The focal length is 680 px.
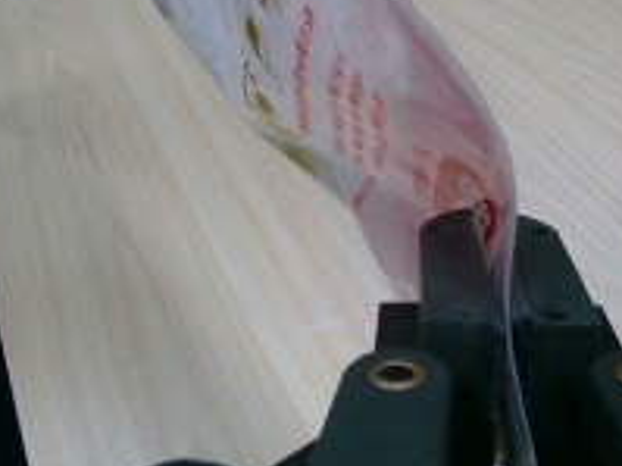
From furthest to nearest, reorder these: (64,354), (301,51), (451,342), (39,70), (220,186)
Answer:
1. (39,70)
2. (220,186)
3. (64,354)
4. (301,51)
5. (451,342)

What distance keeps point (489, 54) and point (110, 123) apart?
239 mm

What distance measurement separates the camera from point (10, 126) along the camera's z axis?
1.500ft

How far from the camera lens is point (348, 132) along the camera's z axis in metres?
0.171

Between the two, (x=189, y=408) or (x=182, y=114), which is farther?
(x=182, y=114)

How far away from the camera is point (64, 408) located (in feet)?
1.055

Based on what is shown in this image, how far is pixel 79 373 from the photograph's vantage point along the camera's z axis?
0.332 meters

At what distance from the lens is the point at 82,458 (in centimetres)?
30.5

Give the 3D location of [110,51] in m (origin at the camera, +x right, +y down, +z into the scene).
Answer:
(-0.134, -0.124, 0.489)

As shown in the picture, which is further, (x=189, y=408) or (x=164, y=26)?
(x=164, y=26)

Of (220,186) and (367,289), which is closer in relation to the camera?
(367,289)

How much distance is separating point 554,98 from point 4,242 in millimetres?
317

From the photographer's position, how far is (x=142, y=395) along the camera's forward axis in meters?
0.317

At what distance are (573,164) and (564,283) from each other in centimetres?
28.9

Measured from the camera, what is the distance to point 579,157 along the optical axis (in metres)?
0.353

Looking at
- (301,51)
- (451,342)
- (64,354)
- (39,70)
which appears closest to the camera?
(451,342)

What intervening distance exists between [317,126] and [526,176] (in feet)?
0.674

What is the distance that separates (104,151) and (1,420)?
0.166m

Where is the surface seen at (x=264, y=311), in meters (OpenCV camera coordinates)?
(-0.021, 0.037, 0.332)

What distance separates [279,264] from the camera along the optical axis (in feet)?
1.141

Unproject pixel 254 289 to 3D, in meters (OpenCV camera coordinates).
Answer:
(-0.026, 0.027, 0.341)

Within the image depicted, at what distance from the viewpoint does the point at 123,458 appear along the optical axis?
0.986 ft

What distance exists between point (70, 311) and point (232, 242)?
3.31 inches
